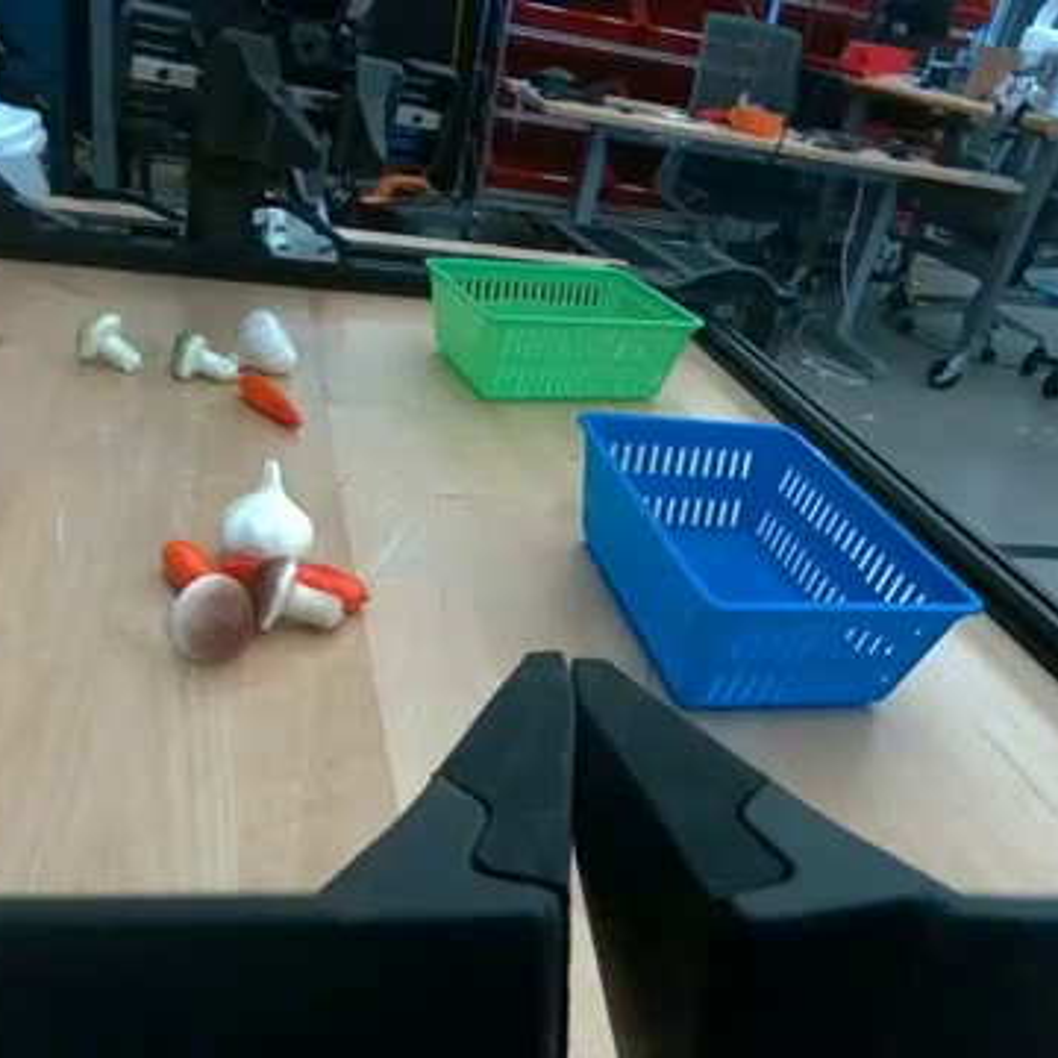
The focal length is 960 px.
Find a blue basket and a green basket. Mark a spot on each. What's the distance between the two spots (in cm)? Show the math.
Blue basket: at (771, 527), depth ≈ 45.7 cm
Green basket: at (553, 333), depth ≈ 55.6 cm
Gap across the image ≈ 14.8 cm
Depth gap = 55.6 - 45.7 = 9.9 cm
Total distance = √(gap across the image² + depth gap²) = √(14.8² + 9.9²) = 17.8 cm
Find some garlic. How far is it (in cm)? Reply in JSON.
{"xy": [268, 530], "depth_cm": 37.3}
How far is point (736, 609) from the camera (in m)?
0.316
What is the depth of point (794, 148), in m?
3.177
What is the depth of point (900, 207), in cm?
366.6
